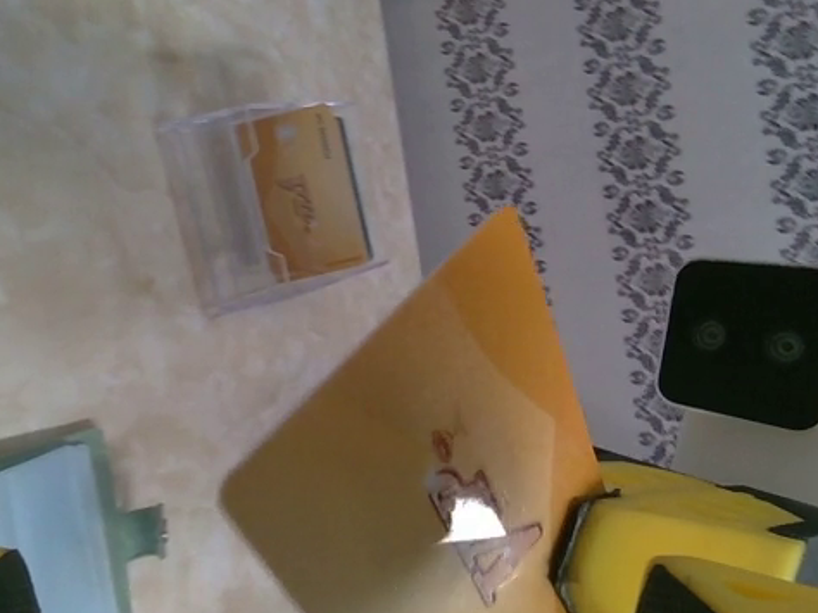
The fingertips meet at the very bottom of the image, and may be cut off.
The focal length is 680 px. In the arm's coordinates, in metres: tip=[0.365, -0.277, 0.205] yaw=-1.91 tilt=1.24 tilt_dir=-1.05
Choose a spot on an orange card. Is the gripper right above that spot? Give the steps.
Orange card: at (401, 505)
Where the gripper would land: (332, 585)
Offset right in the picture ≈ -0.006 m (measured parallel to the ground, though from here the point appears right of the landing spot)
Offset up in the picture ≈ 0.010 m
Picture right, in the arm's axes = (cos(yaw), sin(yaw)) = (cos(-1.91), sin(-1.91)) = (-0.333, -0.943)
Picture up, in the arm's axes = (-sin(yaw), cos(yaw)) = (0.943, -0.333)
Move = offset right * picture right + offset up * picture up = -0.006 * (-0.333, -0.943) + 0.010 * (0.943, -0.333) = (0.011, 0.002) m
Target = tip + move = (0.365, -0.277) + (0.011, 0.002) = (0.376, -0.275) m
Distance to move = sqrt(0.011^2 + 0.002^2) = 0.011 m
Lined up (within 0.02 m)? 0.011 < 0.02, so yes
